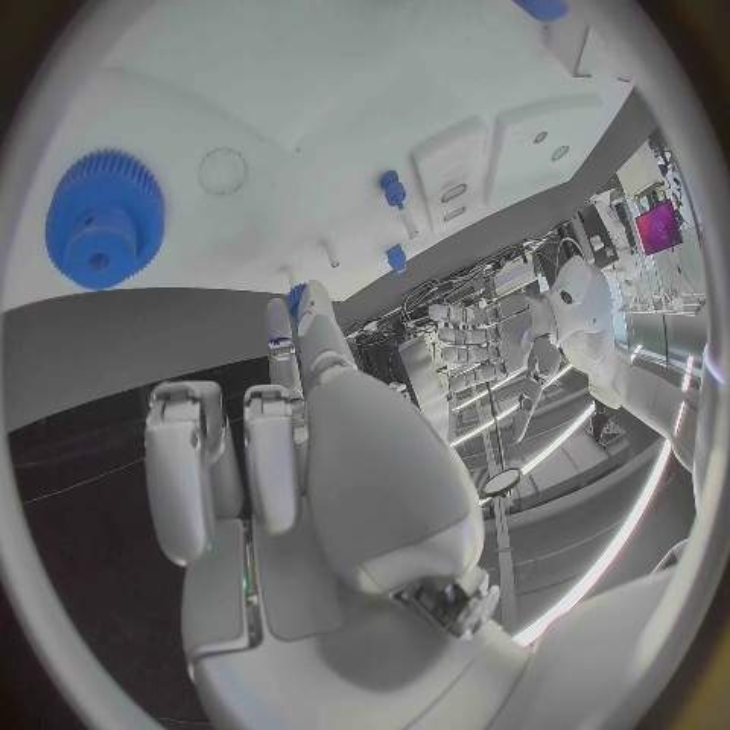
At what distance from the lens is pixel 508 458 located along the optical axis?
3352mm

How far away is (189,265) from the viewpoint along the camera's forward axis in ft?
0.33

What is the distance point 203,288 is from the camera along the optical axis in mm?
130

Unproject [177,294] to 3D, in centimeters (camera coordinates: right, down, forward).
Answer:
(-13.9, -4.3, 11.7)

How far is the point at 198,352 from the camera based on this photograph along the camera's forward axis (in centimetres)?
23.8

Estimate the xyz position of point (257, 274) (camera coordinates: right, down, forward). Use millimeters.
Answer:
(-85, -61, 153)

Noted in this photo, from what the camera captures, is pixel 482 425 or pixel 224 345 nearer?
pixel 224 345

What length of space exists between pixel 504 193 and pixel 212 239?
264mm

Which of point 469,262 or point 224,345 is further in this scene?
point 469,262

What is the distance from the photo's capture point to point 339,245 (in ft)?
0.57

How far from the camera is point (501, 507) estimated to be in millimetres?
2140

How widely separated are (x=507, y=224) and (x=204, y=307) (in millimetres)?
446

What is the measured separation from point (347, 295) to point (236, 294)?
0.563 ft

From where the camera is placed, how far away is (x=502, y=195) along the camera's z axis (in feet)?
0.52

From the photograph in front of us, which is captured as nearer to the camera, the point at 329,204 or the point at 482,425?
the point at 329,204

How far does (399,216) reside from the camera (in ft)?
0.54

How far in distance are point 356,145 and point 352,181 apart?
0.081 feet

